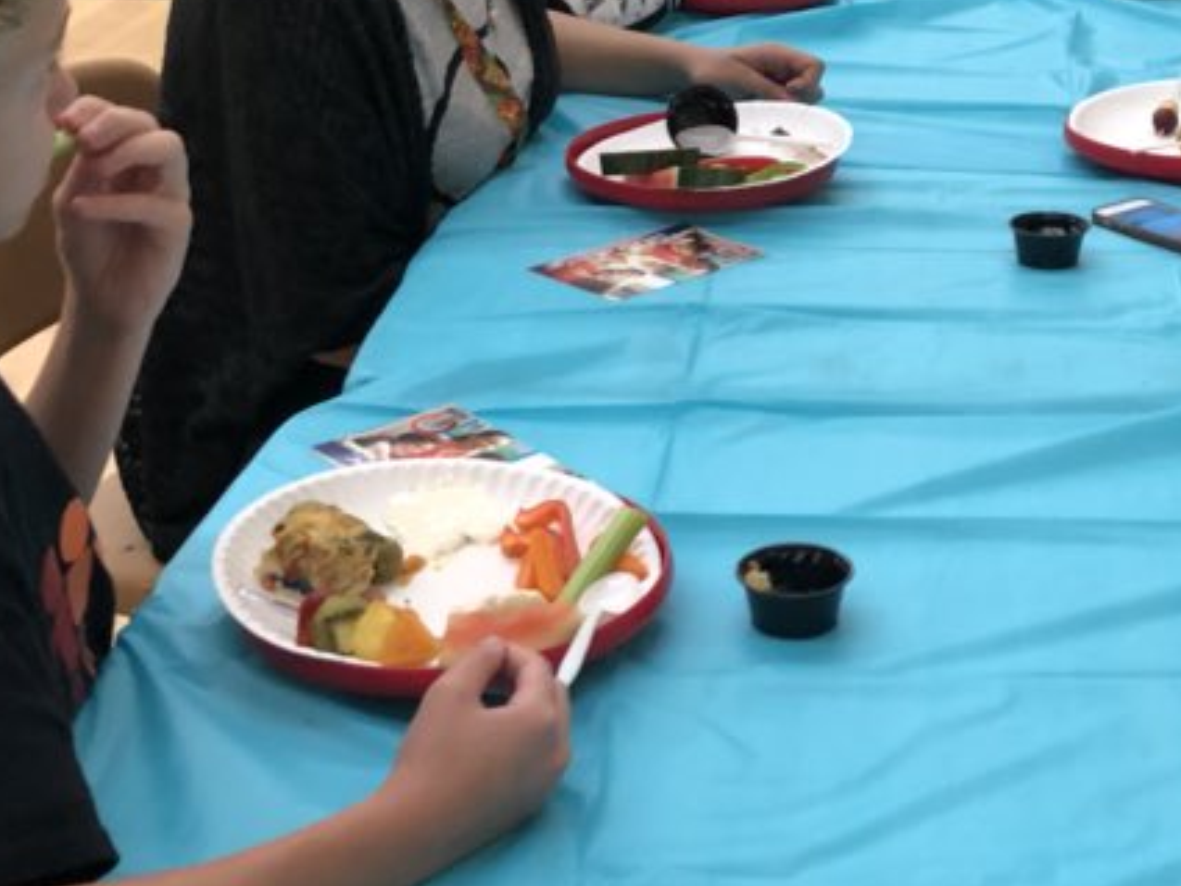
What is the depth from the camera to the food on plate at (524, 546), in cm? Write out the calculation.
Edge pixels: (263, 574), (645, 569)
Actual size parallel to the image plane ≈ 22.8 cm
Size in the image = √((645 - 263)² + (574 - 569)²) = 382 px
Focal length ≈ 2050 px
Distance = focal length · actual size / size in the image = 2050 · 22.8 / 382 = 122.4 cm
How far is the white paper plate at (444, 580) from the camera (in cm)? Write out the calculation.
Edge pixels: (227, 617), (654, 518)
Actual size parallel to the image plane ≈ 28.1 cm
Size in the image = √((654 - 227)² + (617 - 518)²) = 438 px
Distance = focal length · actual size / size in the image = 2050 · 28.1 / 438 = 131.5 cm
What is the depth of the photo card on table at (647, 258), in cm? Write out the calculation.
Edge pixels: (536, 274), (758, 253)
Actual size parallel to the image plane ≈ 20.3 cm
Size in the image = √((758 - 536)² + (274 - 253)²) = 223 px
Distance = focal length · actual size / size in the image = 2050 · 20.3 / 223 = 186.6 cm
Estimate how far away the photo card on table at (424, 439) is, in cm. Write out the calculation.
Edge pixels: (315, 452), (522, 446)
Actual size parallel to the image plane ≈ 15.2 cm
Size in the image = √((522 - 315)² + (452 - 446)²) = 207 px
Distance = focal length · actual size / size in the image = 2050 · 15.2 / 207 = 150.5 cm
